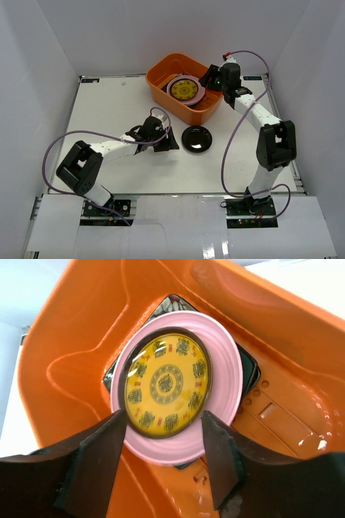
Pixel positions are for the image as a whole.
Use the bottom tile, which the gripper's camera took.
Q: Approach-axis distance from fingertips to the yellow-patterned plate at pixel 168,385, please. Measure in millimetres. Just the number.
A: 104
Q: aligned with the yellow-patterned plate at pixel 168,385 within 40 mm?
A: No
